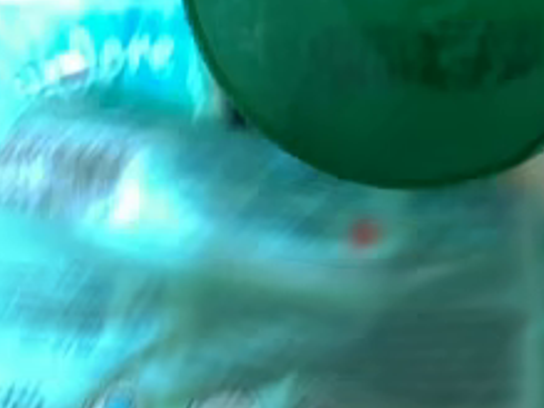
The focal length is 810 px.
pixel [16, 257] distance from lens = 0.145 m
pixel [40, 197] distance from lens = 0.151 m
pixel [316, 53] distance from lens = 0.115 m
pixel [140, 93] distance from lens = 0.166 m
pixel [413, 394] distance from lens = 0.143 m
